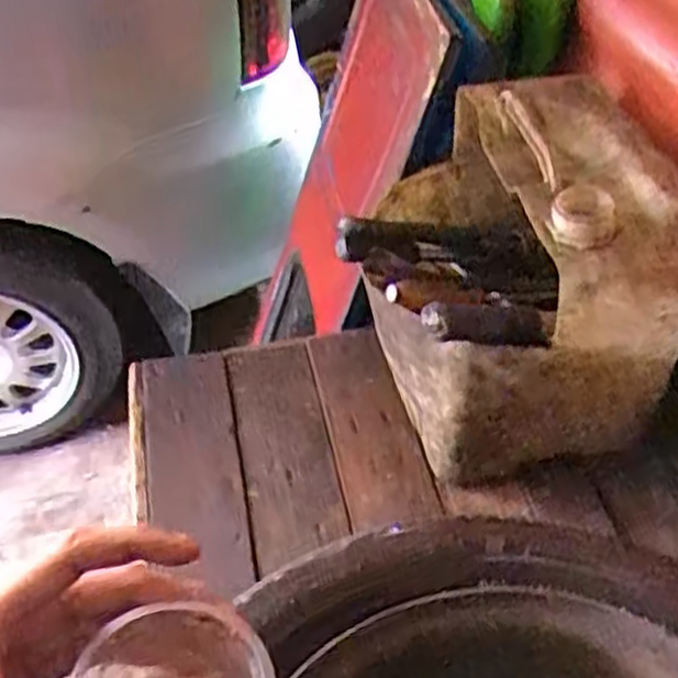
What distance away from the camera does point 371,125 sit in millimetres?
1076

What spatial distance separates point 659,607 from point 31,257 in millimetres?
1290

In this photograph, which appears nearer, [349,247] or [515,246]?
[349,247]

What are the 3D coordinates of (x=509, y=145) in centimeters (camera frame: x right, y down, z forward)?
(16.9, -19.1, 84.2)

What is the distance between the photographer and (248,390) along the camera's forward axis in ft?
3.277

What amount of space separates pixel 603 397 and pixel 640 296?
13.7 centimetres

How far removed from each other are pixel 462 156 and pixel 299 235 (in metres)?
0.518

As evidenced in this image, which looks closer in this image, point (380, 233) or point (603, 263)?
point (603, 263)

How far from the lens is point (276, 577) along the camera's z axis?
61.4 centimetres

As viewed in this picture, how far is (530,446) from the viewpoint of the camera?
0.852m

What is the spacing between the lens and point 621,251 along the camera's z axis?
698 millimetres

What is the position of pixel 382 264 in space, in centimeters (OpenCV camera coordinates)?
(4.4, -7.4, 84.9)

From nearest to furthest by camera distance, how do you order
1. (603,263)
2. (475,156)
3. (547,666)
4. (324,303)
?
1. (547,666)
2. (603,263)
3. (475,156)
4. (324,303)

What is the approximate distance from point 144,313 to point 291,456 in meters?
0.850

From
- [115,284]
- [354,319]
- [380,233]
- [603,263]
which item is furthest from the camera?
[115,284]

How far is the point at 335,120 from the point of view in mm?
1191

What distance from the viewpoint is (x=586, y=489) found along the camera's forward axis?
883mm

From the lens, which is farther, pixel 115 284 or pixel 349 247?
pixel 115 284

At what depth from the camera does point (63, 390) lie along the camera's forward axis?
5.738 feet

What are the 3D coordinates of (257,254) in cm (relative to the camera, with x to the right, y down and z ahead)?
(-16.6, -17.3, 175.3)

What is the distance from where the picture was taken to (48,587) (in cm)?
31.6

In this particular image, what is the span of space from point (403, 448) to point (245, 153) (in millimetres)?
780

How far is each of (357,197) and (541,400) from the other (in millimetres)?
477
